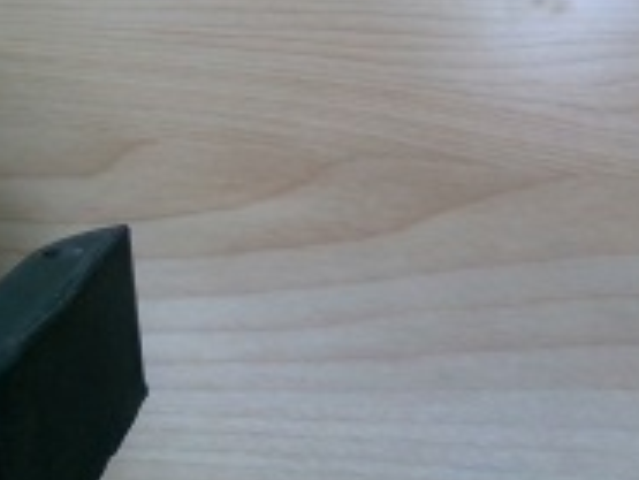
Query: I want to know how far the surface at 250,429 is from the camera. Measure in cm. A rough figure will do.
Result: In camera coordinates, the surface at 250,429 has a depth of 16 centimeters.
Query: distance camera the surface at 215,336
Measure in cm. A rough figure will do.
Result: The z-distance from the camera to the surface at 215,336 is 17 centimeters.
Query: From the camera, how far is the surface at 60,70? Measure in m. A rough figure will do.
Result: From the viewpoint of this photo, the surface at 60,70 is 0.22 meters away.
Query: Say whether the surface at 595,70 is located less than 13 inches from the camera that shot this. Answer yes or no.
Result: yes
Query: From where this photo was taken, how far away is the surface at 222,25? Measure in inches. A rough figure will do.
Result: The z-distance from the camera to the surface at 222,25 is 9 inches.
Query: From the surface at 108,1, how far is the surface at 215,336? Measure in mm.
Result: The surface at 215,336 lies at a distance from the surface at 108,1 of about 123 millimeters.
